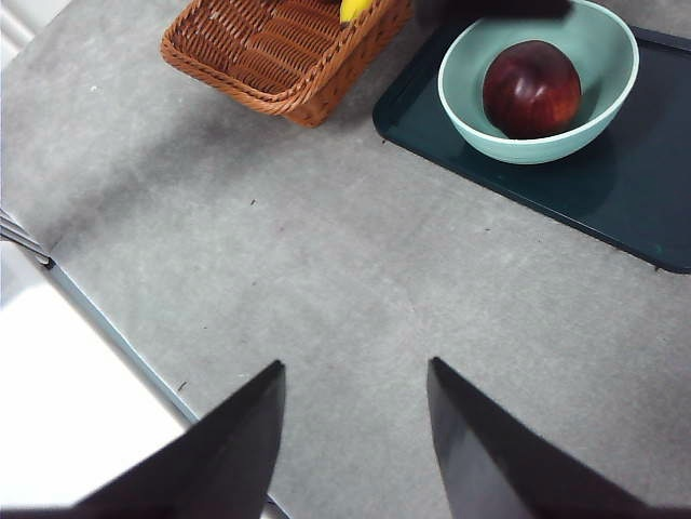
Operator: Ignoring left-right and up-down, how far ahead of the fingers along the gripper's pointing direction is the teal bowl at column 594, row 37, in inches? Roughly is fine.
Robot: 9 inches
Operator: Tell me the along-axis distance from the gripper's tips to the dark tray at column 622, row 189. I need it in inches. Roughly is fine.
Robot: 8 inches
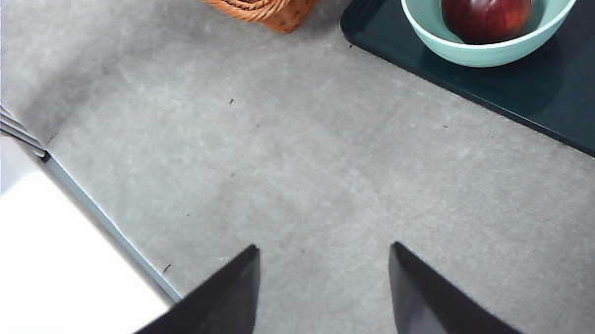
Operator: Ignoring left-right and up-down, how far ahead of the fingers along the gripper's pointing direction is the dark tray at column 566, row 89, in inches? Roughly is fine.
Robot: 8 inches
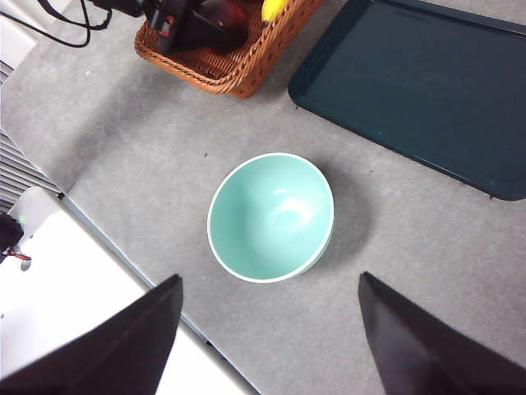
Operator: Ignoring left-right and up-down, how far ahead of the fingers along the gripper's pointing direction is the teal bowl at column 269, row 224, in inches? Roughly is fine.
Robot: 9 inches
